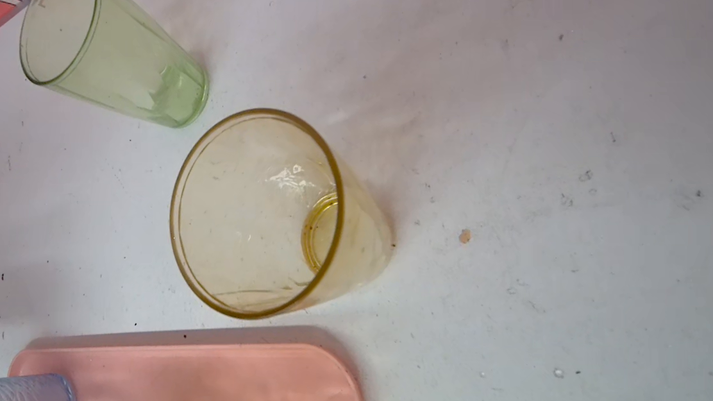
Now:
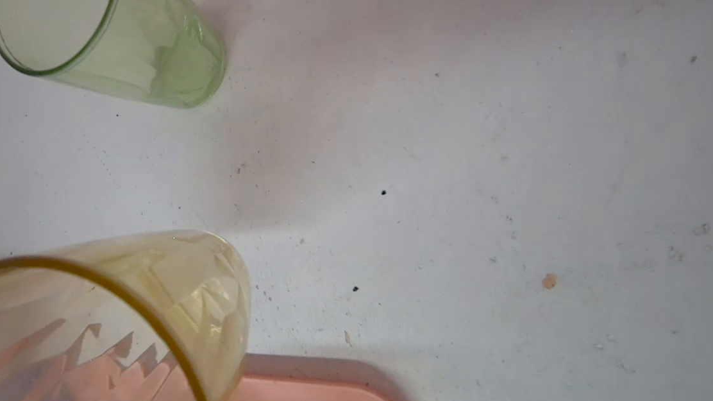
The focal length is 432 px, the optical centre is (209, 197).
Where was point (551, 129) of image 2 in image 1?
[455, 108]
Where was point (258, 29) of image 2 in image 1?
[232, 61]
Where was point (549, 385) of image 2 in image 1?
[472, 331]
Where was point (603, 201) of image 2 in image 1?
[502, 161]
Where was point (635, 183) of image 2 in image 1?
[526, 143]
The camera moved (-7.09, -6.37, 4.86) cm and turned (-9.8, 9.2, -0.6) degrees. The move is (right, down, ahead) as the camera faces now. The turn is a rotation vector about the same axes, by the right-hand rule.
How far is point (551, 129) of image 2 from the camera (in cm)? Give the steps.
In image 1: (455, 108)
Lens distortion: small
Corrected for the turn = (455, 108) rotated by (9.8, -9.2, 0.6) degrees = (381, 39)
Disparity in x = 381 − 551 = -170 px
Pixels from centre = 381 − 209 = 172 px
Depth = (focal length × move right − pixels from centre × move ahead) ÷ disparity = (432 × (-7.09) − 172 × 4.86) ÷ (-170) = (-3062.88 − 835.92) ÷ (-170) = -3898.8 ÷ (-170) = 22.9 cm
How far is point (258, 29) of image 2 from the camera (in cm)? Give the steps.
In image 1: (232, 61)
Lens distortion: small, but non-square pixels can throw off triangulation
Depth by eye ≈ 30.0 cm
